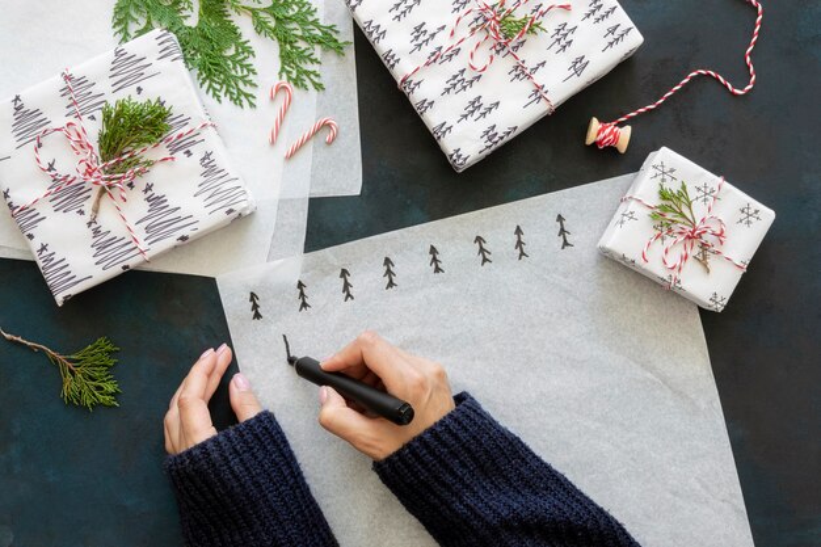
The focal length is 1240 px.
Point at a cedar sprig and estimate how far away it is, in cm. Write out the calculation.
Location: (129, 135)
Opposite edges: (92, 217), (150, 100)
Size in the image = √((150 − 92)² + (217 − 100)²) = 131 px
Actual size ≈ 11.9 cm
Distance = focal length × actual size / size in the image = 1240 × 11.9 / 131 = 112.6 cm
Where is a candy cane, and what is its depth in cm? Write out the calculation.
Location: (282, 106)
Opposite edges: (273, 143), (285, 81)
Size in the image = √((285 − 273)² + (143 − 81)²) = 63 px
Actual size ≈ 6.0 cm
Distance = focal length × actual size / size in the image = 1240 × 6.0 / 63 = 118.1 cm
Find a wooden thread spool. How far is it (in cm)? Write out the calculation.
Location: (607, 135)
Opposite edges: (588, 130), (628, 141)
Size in the image = √((628 − 588)² + (141 − 130)²) = 41 px
Actual size ≈ 3.9 cm
Distance = focal length × actual size / size in the image = 1240 × 3.9 / 41 = 118.0 cm
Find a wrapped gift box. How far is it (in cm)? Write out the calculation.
Location: (704, 231)
Opposite edges: (622, 202), (752, 257)
Size in the image = √((752 − 622)² + (257 − 202)²) = 141 px
Actual size ≈ 13.0 cm
Distance = focal length × actual size / size in the image = 1240 × 13.0 / 141 = 114.3 cm
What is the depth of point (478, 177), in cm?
118.2
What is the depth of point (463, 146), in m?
1.148
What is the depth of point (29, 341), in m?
1.177
